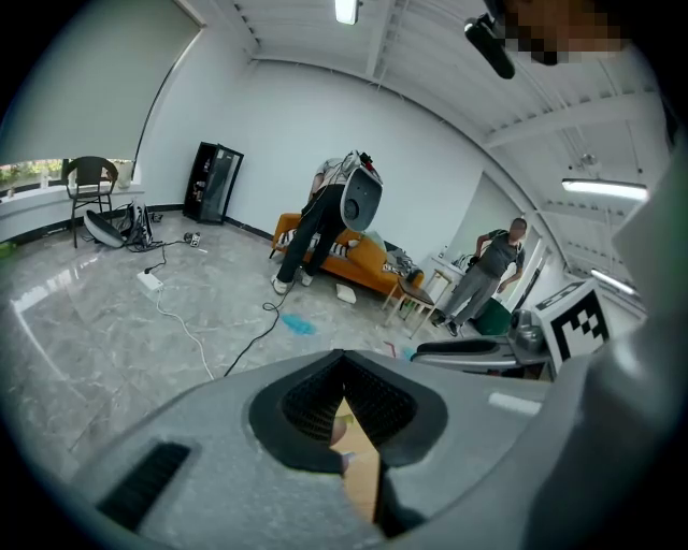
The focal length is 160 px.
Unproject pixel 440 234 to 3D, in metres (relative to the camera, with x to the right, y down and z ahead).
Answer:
(1.439, -0.543, 2.206)

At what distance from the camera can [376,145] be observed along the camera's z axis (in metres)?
1.823

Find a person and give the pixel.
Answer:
(328, 221)

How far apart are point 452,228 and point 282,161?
2618 mm

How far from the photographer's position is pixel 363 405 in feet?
0.245

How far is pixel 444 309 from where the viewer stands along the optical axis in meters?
1.969

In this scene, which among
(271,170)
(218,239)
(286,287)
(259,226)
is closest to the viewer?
(286,287)

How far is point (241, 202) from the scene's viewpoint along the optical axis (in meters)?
2.013

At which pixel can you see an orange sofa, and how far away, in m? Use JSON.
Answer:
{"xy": [364, 258], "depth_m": 1.613}

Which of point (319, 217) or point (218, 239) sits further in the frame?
point (218, 239)

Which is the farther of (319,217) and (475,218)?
(475,218)

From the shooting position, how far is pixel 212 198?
5.485 feet

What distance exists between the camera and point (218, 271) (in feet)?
3.671

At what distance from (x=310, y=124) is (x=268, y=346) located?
2531 millimetres

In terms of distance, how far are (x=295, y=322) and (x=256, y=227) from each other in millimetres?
1752

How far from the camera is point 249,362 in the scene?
0.653 metres

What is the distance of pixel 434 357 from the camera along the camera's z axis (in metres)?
0.138

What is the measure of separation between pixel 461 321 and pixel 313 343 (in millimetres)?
2024

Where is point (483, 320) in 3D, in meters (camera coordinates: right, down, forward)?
(2.557, 0.921, 2.389)
